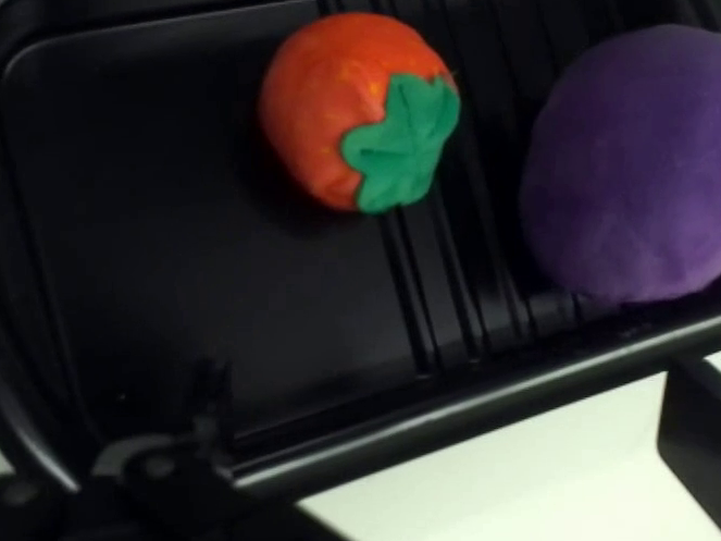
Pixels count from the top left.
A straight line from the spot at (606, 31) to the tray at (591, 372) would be 0.123 meters long.
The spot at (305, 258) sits 0.239 meters from the camera.
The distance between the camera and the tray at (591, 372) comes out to 0.238 meters.
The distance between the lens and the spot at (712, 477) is 0.146 meters.
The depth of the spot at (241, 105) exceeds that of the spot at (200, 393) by 0.098 meters.
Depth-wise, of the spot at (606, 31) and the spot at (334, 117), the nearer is the spot at (334, 117).
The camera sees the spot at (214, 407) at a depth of 0.133 meters.
